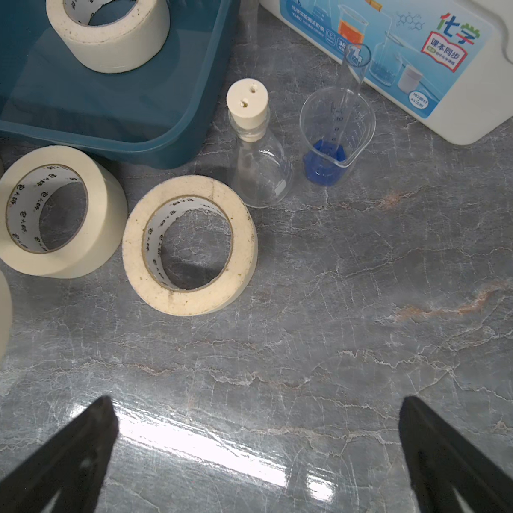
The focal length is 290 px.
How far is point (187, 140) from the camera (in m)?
0.247
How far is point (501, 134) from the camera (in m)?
0.284
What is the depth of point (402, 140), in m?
0.290
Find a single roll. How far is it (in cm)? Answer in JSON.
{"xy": [113, 48], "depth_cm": 29.2}
